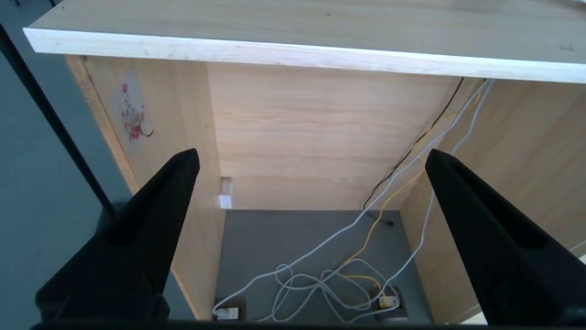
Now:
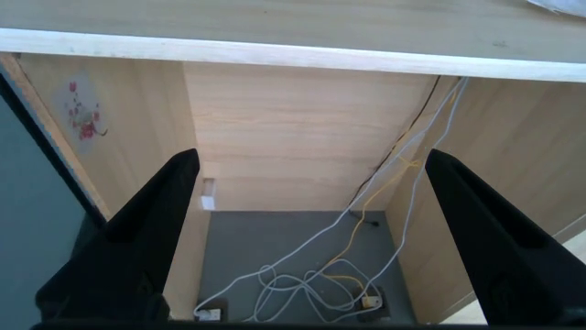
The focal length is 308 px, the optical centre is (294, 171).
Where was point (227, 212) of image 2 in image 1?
[243, 210]
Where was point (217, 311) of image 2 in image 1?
[235, 310]
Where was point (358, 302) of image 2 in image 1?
[375, 301]
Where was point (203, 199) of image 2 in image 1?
[221, 198]
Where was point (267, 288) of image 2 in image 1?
[284, 287]
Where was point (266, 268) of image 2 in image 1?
[283, 267]
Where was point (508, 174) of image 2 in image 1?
[536, 176]
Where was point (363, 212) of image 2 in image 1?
[380, 211]
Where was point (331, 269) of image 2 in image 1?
[348, 269]
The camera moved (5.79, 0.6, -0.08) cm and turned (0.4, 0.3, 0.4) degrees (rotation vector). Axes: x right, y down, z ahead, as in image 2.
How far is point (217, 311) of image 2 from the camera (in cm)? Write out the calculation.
Match in image 1: (235, 310)
Lens distortion: small
Without the rotation = (235, 310) rotated by (-0.4, -0.3, -0.4) degrees = (234, 313)
Parallax in x = 234 - 217 = 17 px
Pixels from centre = 234 - 294 = -60 px
Depth = (focal length * move right - pixels from centre * move ahead) / parallax = (308 * 5.79 - (-60) * (-0.08)) / 17 = (1783.32 - 4.8) / 17 = 1778.52 / 17 = 104.6 cm
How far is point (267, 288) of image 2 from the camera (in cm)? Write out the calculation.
Match in image 1: (284, 287)
Lens distortion: small
Without the rotation = (284, 287) rotated by (-0.4, -0.3, -0.4) degrees = (283, 290)
Parallax in x = 283 - 267 = 16 px
Pixels from centre = 283 - 294 = -11 px
Depth = (focal length * move right - pixels from centre * move ahead) / parallax = (308 * 5.79 - (-11) * (-0.08)) / 16 = (1783.32 - 0.88) / 16 = 1782.44 / 16 = 111.4 cm
